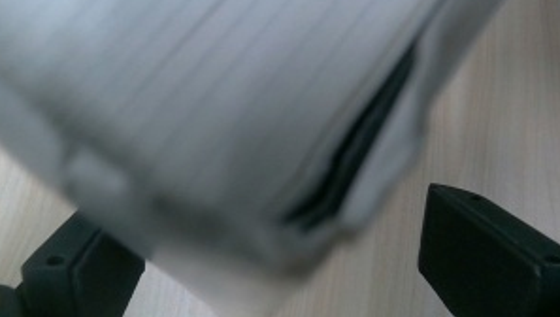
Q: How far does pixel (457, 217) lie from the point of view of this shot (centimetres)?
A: 7.9
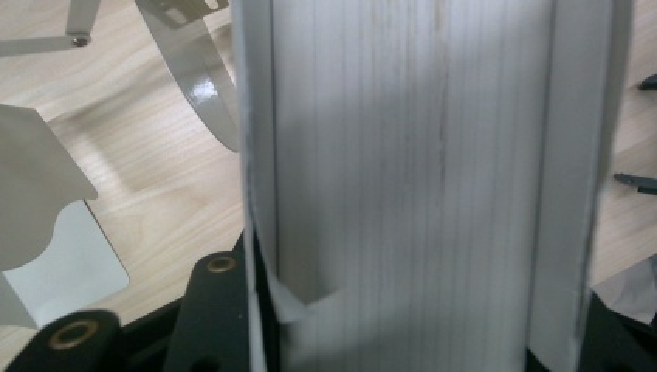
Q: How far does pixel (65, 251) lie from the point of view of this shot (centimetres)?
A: 27.3
